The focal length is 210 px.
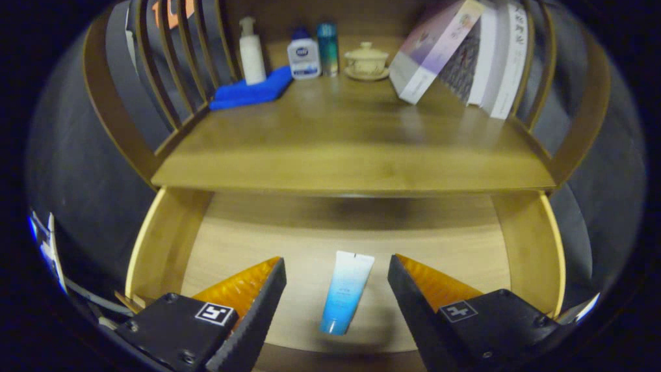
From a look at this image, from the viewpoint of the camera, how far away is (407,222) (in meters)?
0.251

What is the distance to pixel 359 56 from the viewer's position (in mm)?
285

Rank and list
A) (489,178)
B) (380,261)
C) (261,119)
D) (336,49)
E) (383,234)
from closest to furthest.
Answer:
(489,178), (380,261), (383,234), (261,119), (336,49)

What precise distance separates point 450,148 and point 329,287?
0.219 meters

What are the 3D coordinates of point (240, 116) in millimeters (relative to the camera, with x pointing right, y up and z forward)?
(-142, 122, 286)

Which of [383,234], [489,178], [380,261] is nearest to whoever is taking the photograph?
[489,178]

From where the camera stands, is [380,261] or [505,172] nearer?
[505,172]

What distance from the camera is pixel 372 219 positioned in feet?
0.855

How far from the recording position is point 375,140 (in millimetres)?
212

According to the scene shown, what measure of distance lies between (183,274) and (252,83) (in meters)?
0.409

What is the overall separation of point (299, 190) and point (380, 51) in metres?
0.328

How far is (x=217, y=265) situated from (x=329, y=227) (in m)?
0.165

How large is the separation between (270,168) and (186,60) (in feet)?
0.944

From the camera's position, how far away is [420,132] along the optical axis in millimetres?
217

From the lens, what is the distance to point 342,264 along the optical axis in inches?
8.25

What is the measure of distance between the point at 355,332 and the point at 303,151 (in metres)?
0.232

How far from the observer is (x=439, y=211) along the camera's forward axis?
0.254 meters

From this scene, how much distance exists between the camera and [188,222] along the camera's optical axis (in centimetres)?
25.8

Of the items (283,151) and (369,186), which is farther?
(283,151)

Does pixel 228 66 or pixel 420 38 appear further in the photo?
pixel 228 66

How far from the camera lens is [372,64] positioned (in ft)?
0.970

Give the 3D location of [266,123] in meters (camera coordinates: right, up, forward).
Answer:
(-0.086, 0.094, 0.258)

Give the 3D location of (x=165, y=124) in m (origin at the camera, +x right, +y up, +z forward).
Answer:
(-0.270, 0.109, 0.242)
